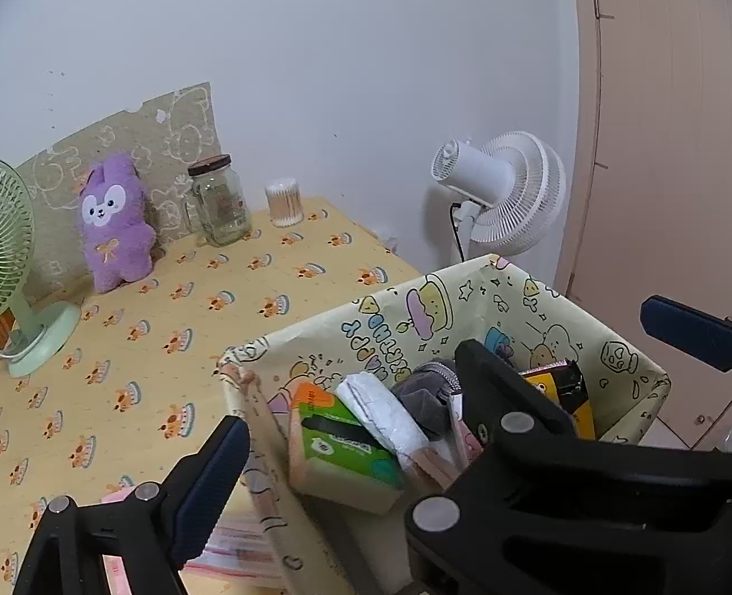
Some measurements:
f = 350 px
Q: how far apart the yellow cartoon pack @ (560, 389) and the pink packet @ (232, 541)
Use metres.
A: It comes to 0.205 metres.
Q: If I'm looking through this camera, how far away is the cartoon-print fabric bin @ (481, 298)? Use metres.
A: Roughly 0.244 metres from the viewpoint.
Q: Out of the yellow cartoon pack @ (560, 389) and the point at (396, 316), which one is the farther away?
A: The point at (396, 316), by depth.
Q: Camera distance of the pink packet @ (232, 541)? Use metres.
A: The camera is 0.156 metres from the pink packet @ (232, 541).
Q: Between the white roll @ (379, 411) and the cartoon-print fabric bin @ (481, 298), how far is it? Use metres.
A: Just about 0.119 metres.
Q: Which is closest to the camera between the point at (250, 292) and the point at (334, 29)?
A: The point at (250, 292).
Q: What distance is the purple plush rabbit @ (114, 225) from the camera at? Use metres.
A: The depth is 0.440 metres.
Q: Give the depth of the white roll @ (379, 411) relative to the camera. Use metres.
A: That's 0.175 metres.
